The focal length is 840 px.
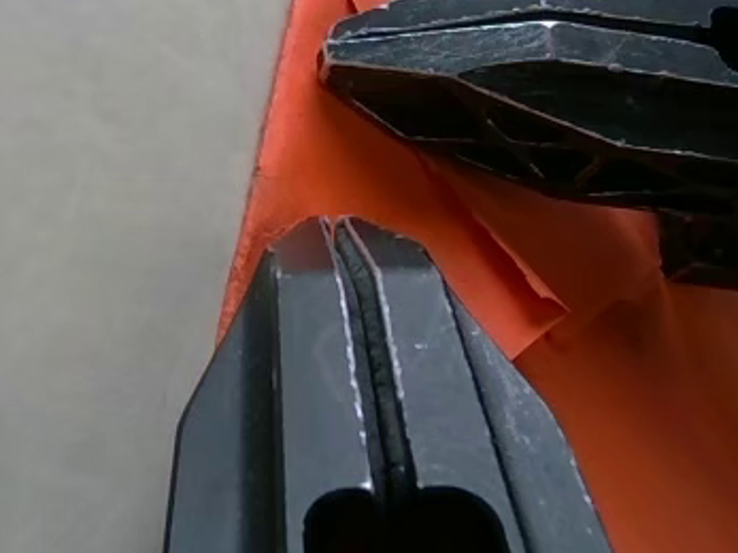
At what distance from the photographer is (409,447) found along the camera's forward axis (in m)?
0.064

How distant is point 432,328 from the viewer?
0.072 m

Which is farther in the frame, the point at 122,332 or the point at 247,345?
the point at 122,332

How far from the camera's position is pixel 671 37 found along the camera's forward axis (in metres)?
0.124

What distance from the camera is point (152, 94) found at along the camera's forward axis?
0.377 feet

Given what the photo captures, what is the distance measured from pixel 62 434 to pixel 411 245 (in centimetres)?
4.3

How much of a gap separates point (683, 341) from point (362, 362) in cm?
10.0

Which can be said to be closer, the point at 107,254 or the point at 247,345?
the point at 247,345

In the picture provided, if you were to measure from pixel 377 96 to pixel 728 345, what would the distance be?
0.084m

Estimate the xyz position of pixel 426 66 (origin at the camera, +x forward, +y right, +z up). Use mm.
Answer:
(119, 8, 30)

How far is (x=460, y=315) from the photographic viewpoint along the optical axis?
0.076 m

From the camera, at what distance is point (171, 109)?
0.381 feet

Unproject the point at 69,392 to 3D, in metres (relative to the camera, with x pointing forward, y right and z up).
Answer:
(0.091, -0.033, -0.013)

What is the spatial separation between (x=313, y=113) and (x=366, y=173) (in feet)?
0.042

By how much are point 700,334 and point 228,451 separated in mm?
117

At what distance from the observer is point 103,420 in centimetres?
9.2

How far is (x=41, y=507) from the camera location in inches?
3.34

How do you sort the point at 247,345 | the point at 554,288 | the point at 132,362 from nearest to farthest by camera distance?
the point at 247,345
the point at 132,362
the point at 554,288

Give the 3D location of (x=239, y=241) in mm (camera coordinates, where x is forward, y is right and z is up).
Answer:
(111, -17, 5)

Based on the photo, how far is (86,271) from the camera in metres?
0.098

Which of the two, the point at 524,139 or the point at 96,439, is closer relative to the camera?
the point at 96,439

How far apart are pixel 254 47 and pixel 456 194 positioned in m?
0.039

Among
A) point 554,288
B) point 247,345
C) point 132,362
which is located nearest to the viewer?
point 247,345
